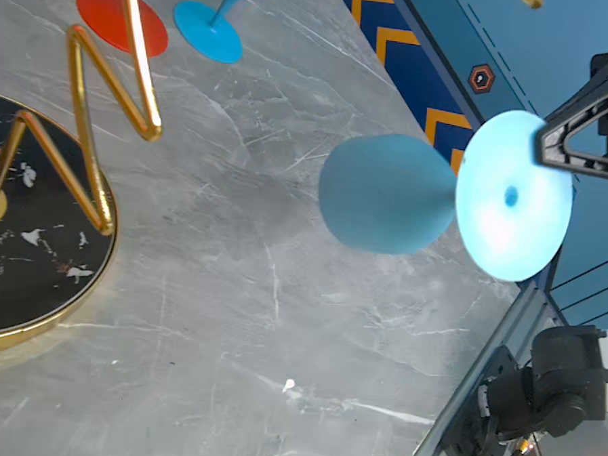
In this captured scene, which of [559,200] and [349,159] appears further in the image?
[349,159]

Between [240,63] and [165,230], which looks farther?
[240,63]

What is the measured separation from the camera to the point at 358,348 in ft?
1.44

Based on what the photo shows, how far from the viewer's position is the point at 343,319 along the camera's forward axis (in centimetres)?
44.5

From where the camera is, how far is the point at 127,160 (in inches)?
15.67

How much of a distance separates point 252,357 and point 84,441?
119mm

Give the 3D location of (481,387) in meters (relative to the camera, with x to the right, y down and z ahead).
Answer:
(0.208, 0.175, 0.500)

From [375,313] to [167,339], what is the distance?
0.21 metres

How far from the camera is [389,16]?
31.76 inches

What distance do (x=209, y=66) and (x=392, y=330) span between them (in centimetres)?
31.9

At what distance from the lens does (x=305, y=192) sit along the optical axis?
1.637ft

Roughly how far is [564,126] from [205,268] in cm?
28.5

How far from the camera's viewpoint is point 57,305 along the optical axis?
0.983 feet

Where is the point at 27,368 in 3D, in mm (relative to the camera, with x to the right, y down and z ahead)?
(-150, 75, 295)

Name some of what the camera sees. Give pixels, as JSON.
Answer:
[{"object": "blue wine glass", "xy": [512, 198]}]

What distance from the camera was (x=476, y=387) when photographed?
501mm

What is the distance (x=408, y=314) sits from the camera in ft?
1.65

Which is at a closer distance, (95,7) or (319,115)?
(95,7)
